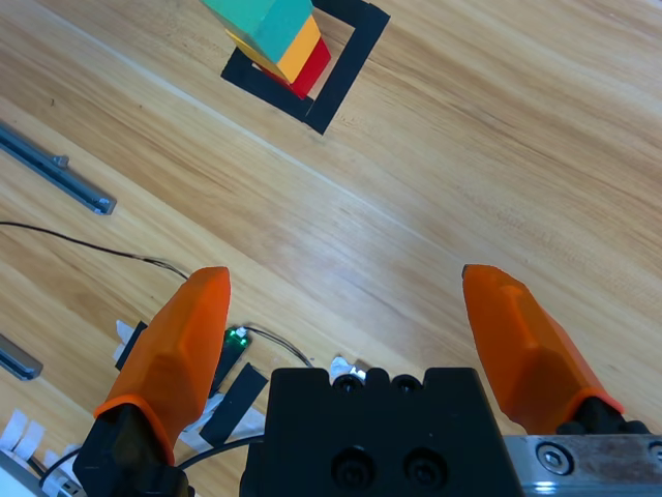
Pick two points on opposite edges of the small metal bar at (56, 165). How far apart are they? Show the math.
Physical size ≈ 2.5 cm
Edges: (47, 179), (63, 156)
Size in pixels = √((63 − 47)² + (179 − 156)²) = 28 px
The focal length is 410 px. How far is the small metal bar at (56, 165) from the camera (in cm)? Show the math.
Depth = focal length × physical size ÷ size in pixels = 410 × 2.5 ÷ 28 = 36.6 cm
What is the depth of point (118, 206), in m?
0.37
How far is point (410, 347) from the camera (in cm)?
33.0
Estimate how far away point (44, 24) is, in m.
0.36
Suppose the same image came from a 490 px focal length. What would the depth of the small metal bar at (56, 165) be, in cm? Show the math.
Depth = focal length × physical size ÷ size in pixels = 490 × 2.5 ÷ 28 = 43.8 cm
